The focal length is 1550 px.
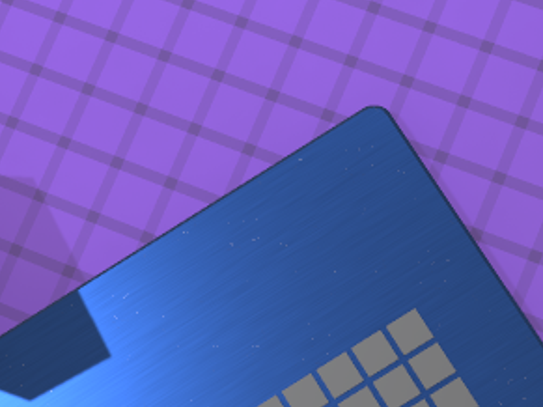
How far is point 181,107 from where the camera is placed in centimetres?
77.3

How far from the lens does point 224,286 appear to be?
0.734m

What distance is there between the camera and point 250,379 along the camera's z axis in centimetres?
72.1

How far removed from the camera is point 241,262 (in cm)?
73.6

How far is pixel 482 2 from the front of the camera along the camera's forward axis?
0.766 m

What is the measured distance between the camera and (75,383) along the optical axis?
0.732 meters

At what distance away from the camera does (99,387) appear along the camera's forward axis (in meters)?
0.730
